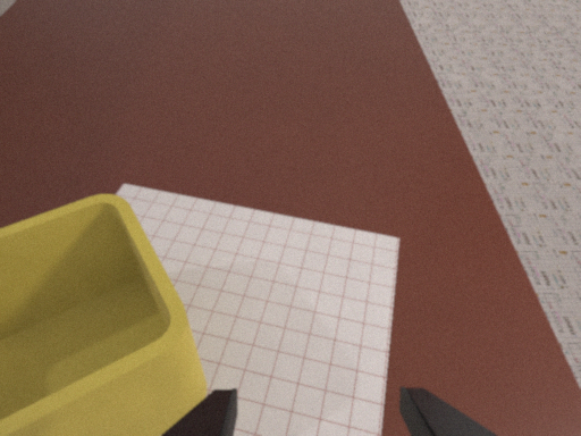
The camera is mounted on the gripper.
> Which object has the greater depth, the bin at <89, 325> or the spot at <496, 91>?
spot at <496, 91>
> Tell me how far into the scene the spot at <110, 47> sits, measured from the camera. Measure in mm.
514
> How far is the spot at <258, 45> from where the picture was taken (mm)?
527
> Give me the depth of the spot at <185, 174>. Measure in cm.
36.8
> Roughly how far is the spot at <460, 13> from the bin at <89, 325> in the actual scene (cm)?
283.2
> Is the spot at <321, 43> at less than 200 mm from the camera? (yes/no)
No
